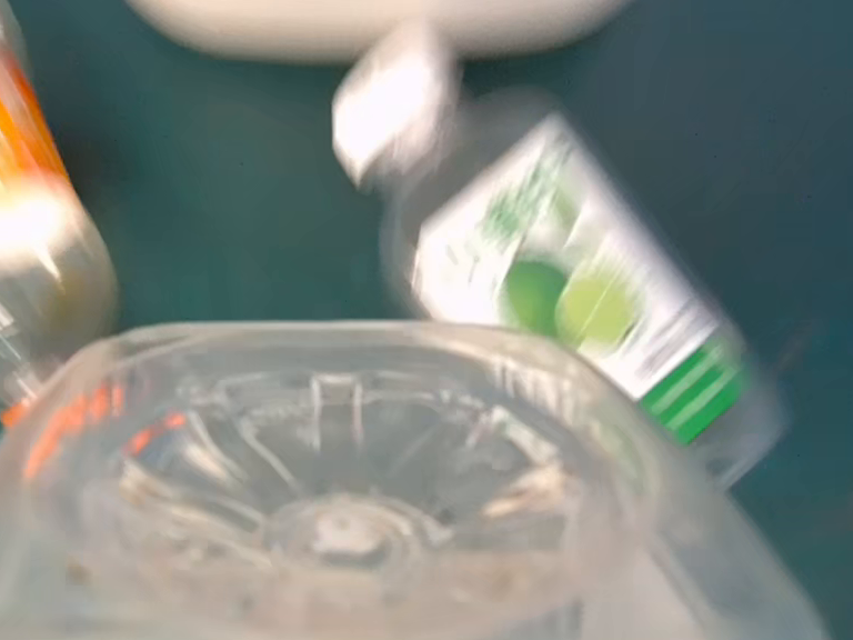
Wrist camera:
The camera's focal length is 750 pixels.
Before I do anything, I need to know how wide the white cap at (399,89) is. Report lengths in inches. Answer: 1.4
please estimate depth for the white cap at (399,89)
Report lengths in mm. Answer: 231
